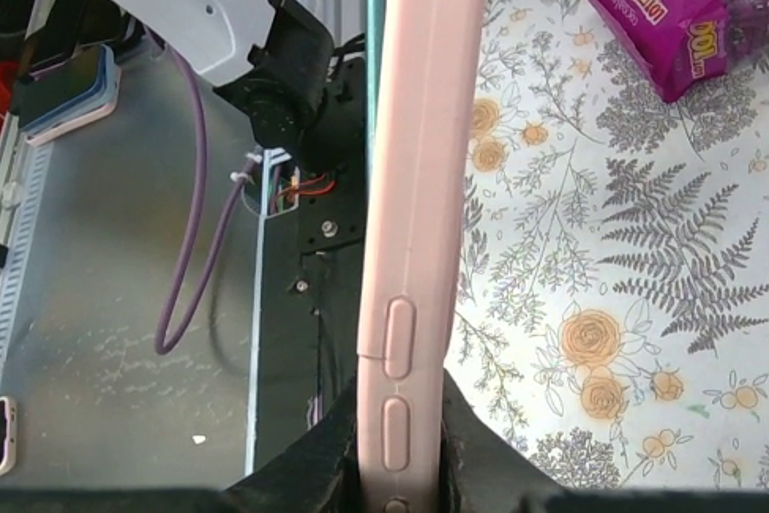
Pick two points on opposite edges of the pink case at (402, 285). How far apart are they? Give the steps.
Real span ~ 1.2 cm
Opposite edges: (364, 283), (455, 290)
Apparent span = sqrt((455 - 364)**2 + (290 - 283)**2) = 91 px
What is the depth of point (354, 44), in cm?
59.2
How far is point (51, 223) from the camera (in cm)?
72.5
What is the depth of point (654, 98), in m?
0.456
